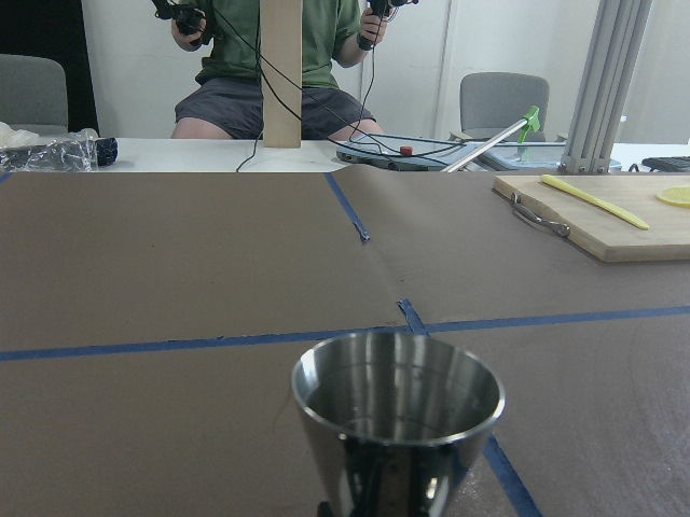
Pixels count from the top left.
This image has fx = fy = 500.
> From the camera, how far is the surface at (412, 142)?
1.3 meters.
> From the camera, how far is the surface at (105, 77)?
2.2 meters.
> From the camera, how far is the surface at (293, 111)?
1.2 meters.
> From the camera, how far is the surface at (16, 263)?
0.4 meters.
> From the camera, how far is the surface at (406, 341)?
0.2 meters.
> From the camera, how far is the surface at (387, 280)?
0.4 meters.
